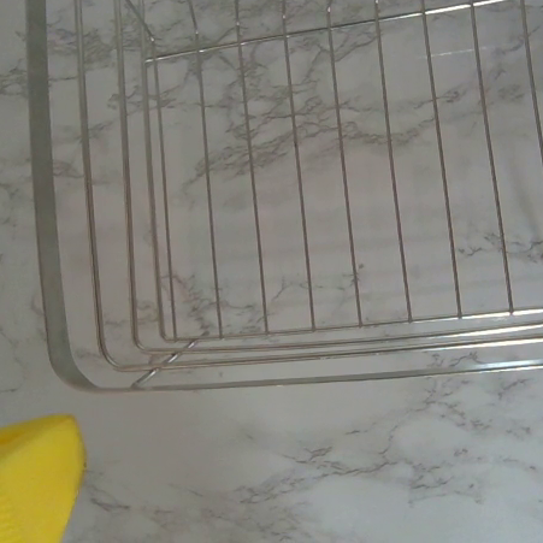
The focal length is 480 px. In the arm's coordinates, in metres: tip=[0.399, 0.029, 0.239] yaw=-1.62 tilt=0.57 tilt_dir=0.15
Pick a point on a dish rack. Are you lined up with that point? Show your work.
Dish rack: at (341, 172)
Going straight down, the gripper lands at: (362, 354)
Offset right in the picture ≈ -0.013 m
Offset up in the picture ≈ 0.124 m
Picture right, in the arm's axes = (cos(yaw), sin(yaw)) = (cos(-1.62), sin(-1.62)) = (-0.049, -0.999)
Picture up, in the arm's axes = (-sin(yaw), cos(yaw)) = (0.999, -0.049)
Move = offset right * picture right + offset up * picture up = -0.013 * (-0.049, -0.999) + 0.124 * (0.999, -0.049) = (0.125, 0.007) m
New position = tip + move = (0.399, 0.029) + (0.125, 0.007) = (0.524, 0.036) m
Distance to move = sqrt(0.125^2 + 0.007^2) = 0.125 m
Lined up (within 0.02 m)? 0.125 >= 0.02, so no
